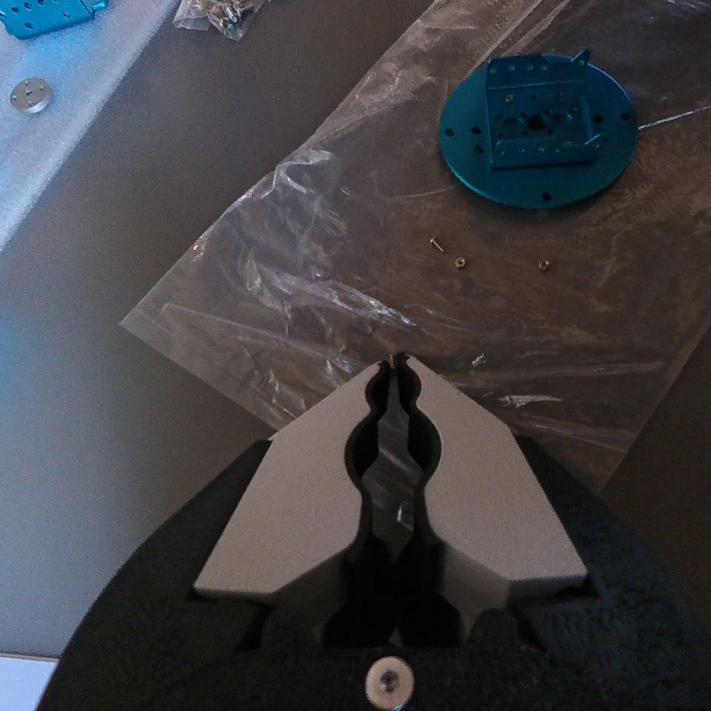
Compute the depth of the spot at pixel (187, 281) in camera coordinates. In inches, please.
It's about 7.4 inches away.
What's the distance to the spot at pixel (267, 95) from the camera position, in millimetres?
About 218 millimetres.
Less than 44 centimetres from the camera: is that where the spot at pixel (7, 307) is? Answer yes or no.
yes
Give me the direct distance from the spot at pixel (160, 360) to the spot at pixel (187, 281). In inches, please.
Roughly 1.4 inches.
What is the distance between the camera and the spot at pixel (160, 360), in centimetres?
About 17.9 centimetres from the camera.
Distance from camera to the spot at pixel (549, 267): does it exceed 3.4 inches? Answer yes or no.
yes
